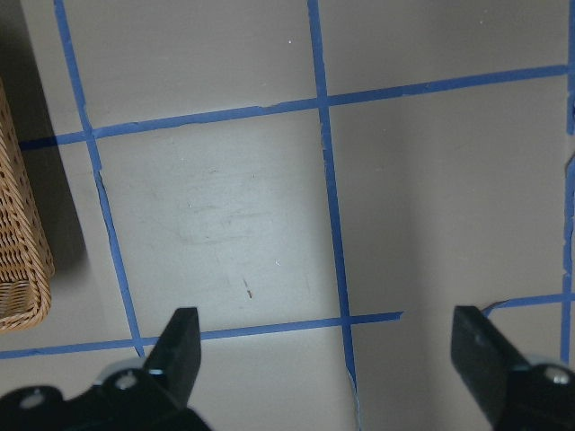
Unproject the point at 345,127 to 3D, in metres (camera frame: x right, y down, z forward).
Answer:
(0.050, -0.086, 0.417)

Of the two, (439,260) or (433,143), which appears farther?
(439,260)

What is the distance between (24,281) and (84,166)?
0.460 feet

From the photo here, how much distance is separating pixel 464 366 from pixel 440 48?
1.130ft

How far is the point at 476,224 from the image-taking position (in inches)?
17.18

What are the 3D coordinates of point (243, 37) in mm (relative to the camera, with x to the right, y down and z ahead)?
(-48, -168, 400)

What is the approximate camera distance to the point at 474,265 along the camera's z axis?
17.59 inches

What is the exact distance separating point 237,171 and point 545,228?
324 millimetres

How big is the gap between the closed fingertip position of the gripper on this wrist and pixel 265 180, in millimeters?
285

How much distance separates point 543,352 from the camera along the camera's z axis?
0.469m

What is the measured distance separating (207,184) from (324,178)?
121 millimetres

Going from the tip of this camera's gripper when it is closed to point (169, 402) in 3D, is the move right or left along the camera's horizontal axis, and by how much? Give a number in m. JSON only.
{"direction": "left", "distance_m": 0.037}

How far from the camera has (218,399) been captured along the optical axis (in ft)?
1.624

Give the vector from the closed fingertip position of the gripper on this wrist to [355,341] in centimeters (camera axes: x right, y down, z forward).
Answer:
(5.7, 10.5, 31.3)

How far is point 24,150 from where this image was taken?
1.413ft

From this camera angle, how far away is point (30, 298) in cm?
41.3

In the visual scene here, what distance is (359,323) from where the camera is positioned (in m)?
0.467

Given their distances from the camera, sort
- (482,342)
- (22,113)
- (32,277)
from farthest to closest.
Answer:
1. (22,113)
2. (32,277)
3. (482,342)

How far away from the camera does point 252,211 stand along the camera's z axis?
17.32 inches

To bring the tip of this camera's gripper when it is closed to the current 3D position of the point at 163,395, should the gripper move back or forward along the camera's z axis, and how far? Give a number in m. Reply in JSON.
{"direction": "back", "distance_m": 0.064}

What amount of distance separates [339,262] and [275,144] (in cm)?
14.2

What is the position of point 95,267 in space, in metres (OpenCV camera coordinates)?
(-0.218, 0.058, 0.459)

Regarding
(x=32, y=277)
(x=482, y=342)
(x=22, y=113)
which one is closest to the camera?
(x=482, y=342)

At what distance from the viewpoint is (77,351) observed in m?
0.485

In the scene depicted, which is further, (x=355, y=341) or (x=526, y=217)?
(x=355, y=341)

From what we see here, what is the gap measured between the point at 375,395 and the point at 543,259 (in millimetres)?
238
